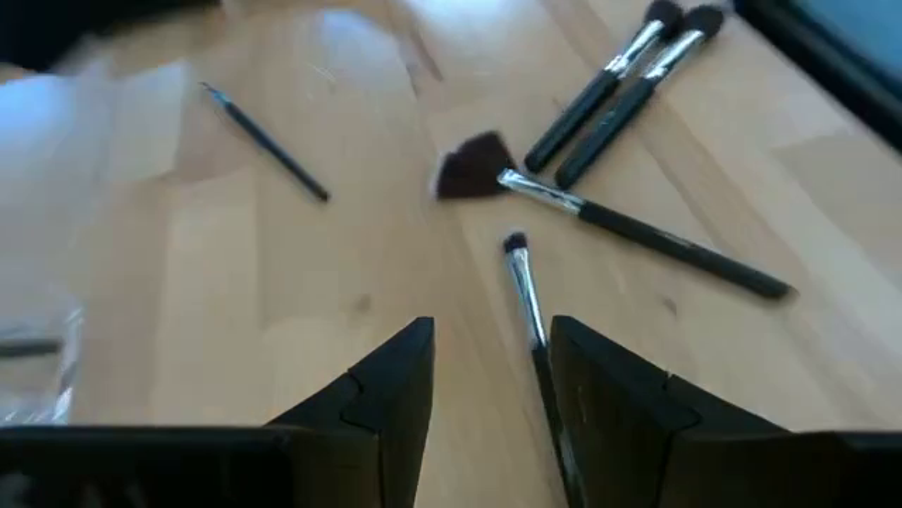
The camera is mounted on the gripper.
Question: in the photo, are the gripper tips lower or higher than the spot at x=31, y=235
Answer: lower

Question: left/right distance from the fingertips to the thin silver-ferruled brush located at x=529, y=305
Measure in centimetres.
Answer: right by 1.9 centimeters

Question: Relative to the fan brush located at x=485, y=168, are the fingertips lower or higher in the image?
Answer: lower

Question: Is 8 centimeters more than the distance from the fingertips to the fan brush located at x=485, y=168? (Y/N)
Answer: N

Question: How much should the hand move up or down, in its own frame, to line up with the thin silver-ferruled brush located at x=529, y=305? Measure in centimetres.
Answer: down by 2.5 centimeters

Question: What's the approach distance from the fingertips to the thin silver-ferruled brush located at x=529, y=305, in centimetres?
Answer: 7.0 centimeters

